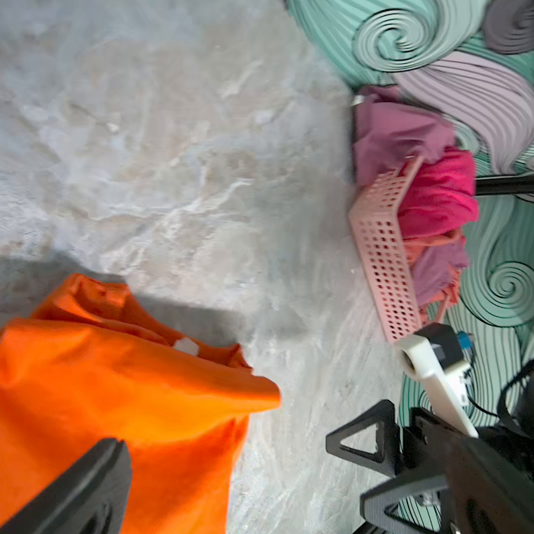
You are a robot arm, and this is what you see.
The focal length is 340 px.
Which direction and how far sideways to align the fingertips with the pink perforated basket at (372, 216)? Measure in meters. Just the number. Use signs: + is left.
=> -0.124
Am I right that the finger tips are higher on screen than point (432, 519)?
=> yes
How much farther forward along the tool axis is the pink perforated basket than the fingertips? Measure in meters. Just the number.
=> 0.407
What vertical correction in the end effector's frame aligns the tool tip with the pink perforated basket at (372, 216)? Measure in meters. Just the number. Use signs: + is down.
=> 0.076
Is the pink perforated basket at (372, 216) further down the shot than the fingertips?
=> no
